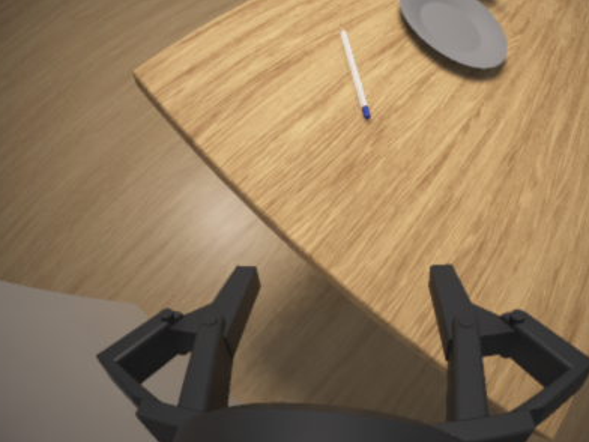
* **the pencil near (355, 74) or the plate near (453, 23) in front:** the pencil
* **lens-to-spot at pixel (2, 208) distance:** 40.6 inches
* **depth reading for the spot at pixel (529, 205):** 13.8 inches
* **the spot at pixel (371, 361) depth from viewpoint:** 43.0 inches
